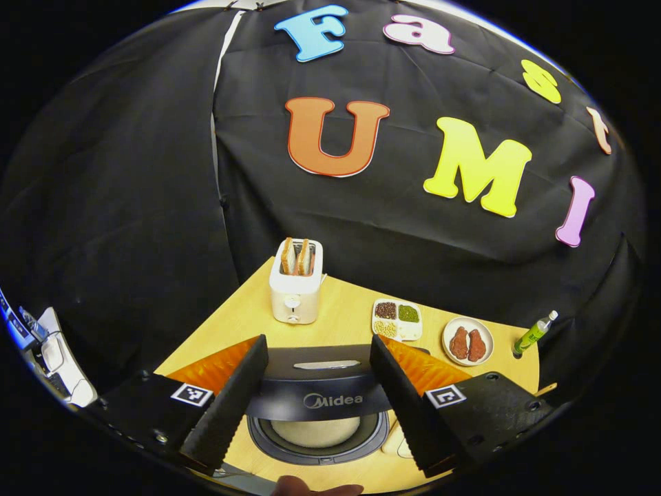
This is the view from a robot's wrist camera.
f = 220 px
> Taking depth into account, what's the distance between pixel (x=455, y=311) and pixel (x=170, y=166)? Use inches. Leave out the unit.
48.7
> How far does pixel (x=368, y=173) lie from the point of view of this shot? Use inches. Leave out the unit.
24.4
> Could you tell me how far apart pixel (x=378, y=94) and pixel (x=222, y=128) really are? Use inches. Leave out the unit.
21.4
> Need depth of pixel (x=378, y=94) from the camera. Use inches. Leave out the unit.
18.7
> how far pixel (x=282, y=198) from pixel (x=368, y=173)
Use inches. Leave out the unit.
12.1
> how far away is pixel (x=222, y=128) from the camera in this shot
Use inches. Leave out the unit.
24.0
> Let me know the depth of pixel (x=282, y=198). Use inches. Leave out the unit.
28.8
